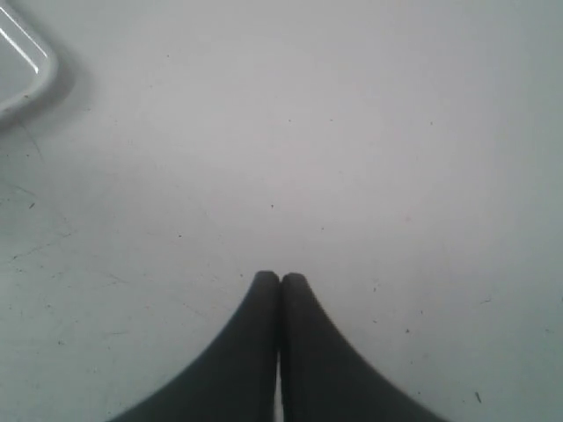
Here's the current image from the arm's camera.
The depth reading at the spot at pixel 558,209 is 28.6 cm.
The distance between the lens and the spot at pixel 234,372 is 7.1 cm.
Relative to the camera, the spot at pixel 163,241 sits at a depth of 25.4 cm.
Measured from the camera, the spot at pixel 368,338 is 23.9 cm away.
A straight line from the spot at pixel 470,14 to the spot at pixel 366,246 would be 23.0 cm long.
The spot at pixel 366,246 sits 26.2 cm from the camera.
